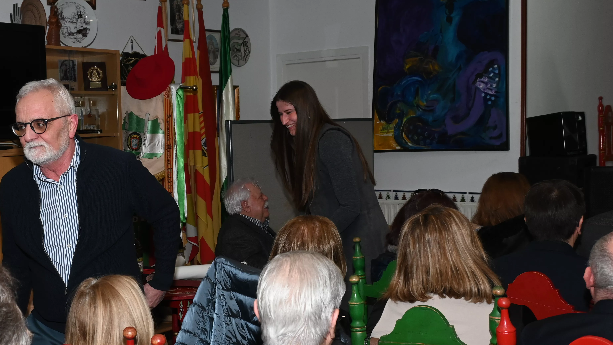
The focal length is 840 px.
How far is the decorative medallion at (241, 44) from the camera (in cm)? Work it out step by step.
Endpoints: (240, 27), (240, 66)
Actual size ~ 31.9 cm
Apparent size = 66 - 27 = 39 px
Distance from the camera = focal length * actual size / apparent size = 840 * 31.9 / 39 = 687.1 cm
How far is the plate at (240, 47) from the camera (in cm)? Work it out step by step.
Endpoints: (240, 27), (240, 66)
Actual size ~ 32.0 cm
Apparent size = 66 - 27 = 39 px
Distance from the camera = focal length * actual size / apparent size = 840 * 32.0 / 39 = 689.2 cm
